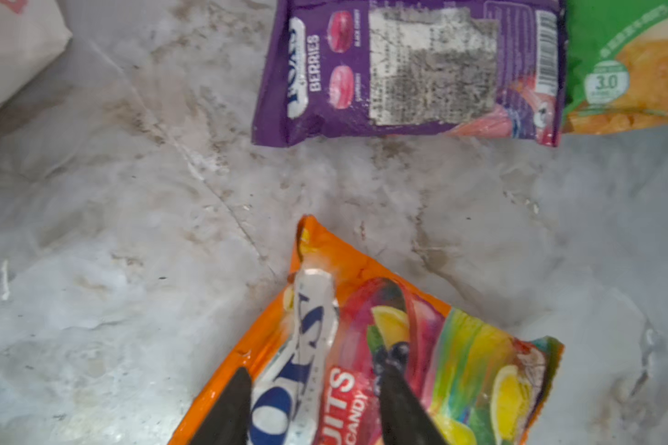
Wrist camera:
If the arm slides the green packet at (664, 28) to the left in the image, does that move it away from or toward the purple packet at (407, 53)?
toward
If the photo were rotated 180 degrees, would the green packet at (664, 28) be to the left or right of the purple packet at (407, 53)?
left
